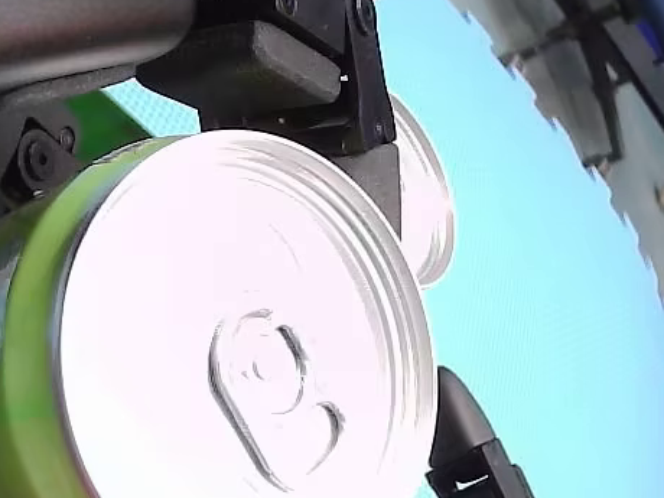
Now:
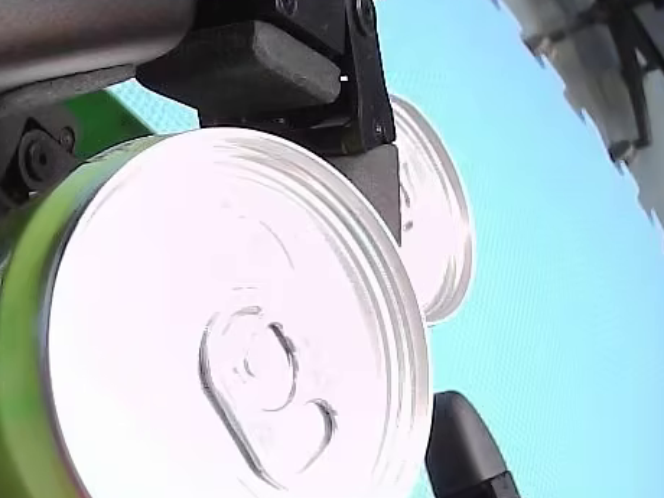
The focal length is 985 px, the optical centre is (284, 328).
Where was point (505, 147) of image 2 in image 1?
[481, 159]
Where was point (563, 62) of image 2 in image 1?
[535, 78]
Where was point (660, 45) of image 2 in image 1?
[630, 58]
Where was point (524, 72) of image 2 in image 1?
[496, 87]
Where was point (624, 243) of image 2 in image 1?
[599, 249]
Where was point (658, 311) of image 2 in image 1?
[635, 314]
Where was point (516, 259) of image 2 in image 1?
[494, 265]
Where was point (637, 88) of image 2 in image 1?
[608, 102]
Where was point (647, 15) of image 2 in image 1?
[617, 29]
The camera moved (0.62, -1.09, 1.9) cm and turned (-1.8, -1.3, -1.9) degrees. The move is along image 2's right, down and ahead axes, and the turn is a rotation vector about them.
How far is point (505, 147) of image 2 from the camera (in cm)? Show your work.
In image 1: (481, 159)
Lens distortion: too large to triangulate
Estimated depth ≈ 57.2 cm
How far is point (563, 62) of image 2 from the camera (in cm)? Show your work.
In image 1: (535, 78)
Lens distortion: too large to triangulate
Estimated depth ≈ 194.6 cm
